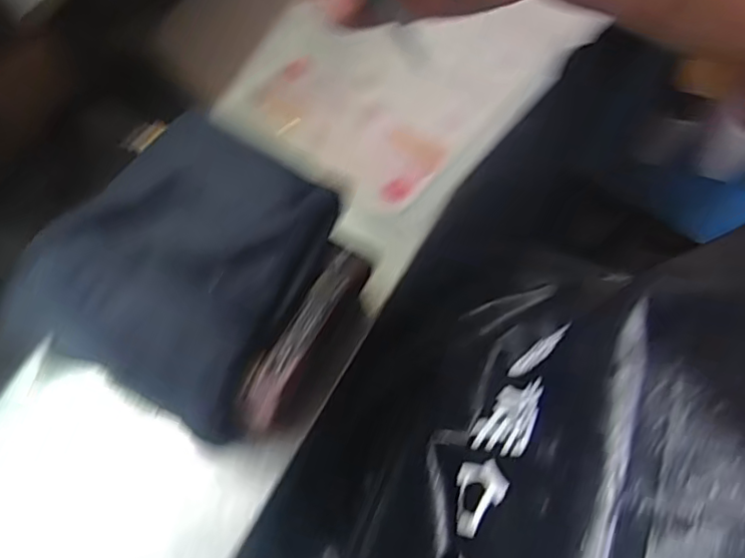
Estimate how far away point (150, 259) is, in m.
0.33
